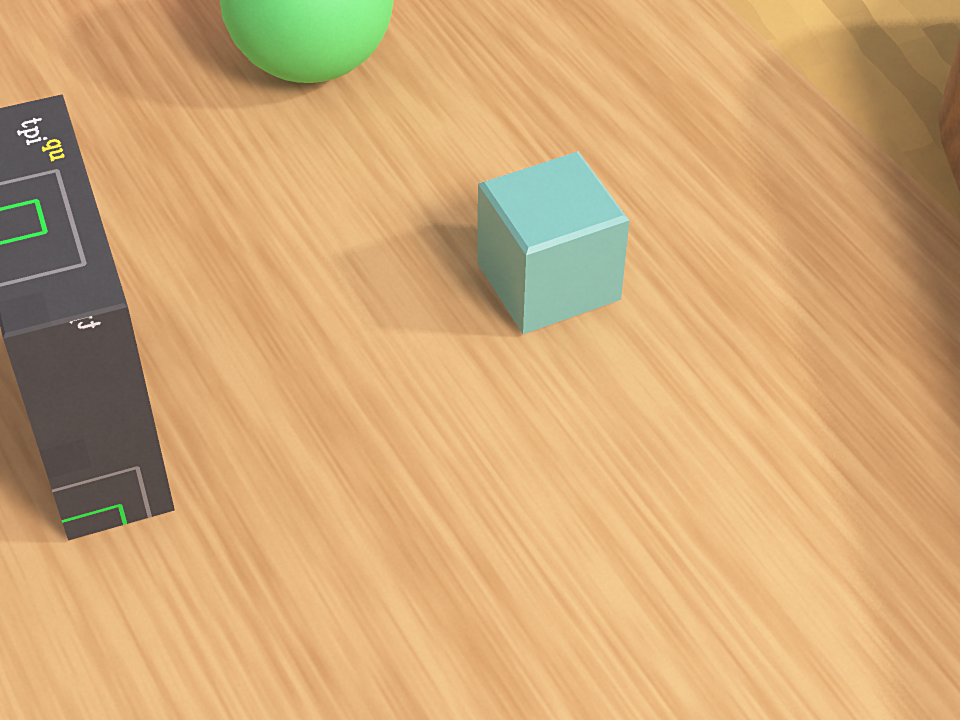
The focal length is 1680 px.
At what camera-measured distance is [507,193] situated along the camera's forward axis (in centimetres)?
47.9

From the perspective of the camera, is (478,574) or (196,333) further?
(196,333)

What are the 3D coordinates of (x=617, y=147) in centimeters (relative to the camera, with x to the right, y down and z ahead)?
(4.5, -6.9, 54.5)

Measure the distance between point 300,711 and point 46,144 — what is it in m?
0.155

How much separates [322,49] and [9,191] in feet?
0.487

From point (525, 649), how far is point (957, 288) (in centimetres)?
18.2

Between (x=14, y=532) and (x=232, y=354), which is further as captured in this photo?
(x=232, y=354)

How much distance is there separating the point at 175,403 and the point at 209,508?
0.126 ft

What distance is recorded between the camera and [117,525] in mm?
447

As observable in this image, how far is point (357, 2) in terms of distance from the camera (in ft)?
1.734

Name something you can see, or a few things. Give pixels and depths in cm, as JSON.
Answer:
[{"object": "box", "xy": [72, 330], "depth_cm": 38.7}]

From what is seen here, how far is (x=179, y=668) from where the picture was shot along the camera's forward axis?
1.380 feet

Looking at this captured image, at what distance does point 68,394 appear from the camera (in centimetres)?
40.3

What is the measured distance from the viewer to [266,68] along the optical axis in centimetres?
54.5

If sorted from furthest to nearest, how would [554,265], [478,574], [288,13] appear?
[288,13]
[554,265]
[478,574]

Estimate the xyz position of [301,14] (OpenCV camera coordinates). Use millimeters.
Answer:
(-56, -108, 523)

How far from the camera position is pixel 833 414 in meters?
0.474

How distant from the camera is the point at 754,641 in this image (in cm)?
42.7
